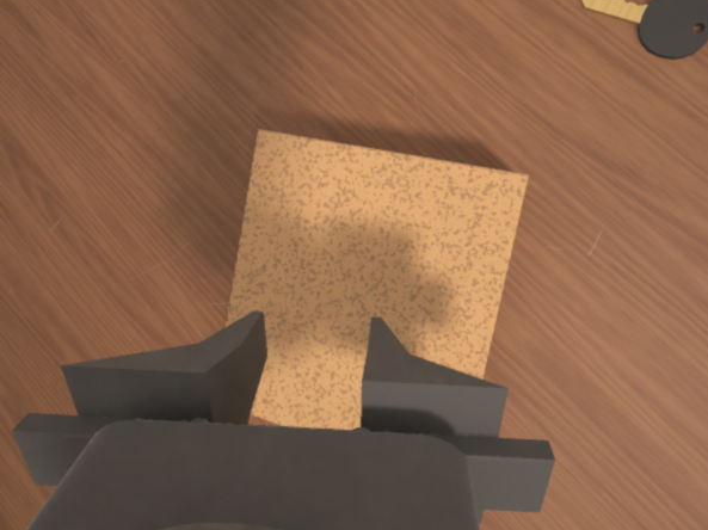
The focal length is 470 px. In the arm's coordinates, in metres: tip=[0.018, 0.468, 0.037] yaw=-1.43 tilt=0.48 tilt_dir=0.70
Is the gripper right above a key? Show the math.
Key: pixel (663, 19)
Spot straight below the gripper: (359, 313)
Gap right in the picture ≈ 0.109 m
Gap up in the picture ≈ 0.121 m
Picture right, in the arm's axes = (cos(yaw), sin(yaw)) = (cos(-1.43), sin(-1.43)) = (0.140, -0.990)
Picture up, in the arm's axes = (-sin(yaw), cos(yaw)) = (0.990, 0.140)
Move = gap right × picture right + gap up × picture up = 0.109 × (0.140, -0.990) + 0.121 × (0.990, 0.140) = (0.135, -0.091) m
New position = tip + move = (0.018, 0.468) + (0.135, -0.091) = (0.153, 0.377) m
Distance to move = √(0.135² + (-0.091)²) = 0.163 m
Lined up (within 0.02 m)? 0.163 ≥ 0.02, so no
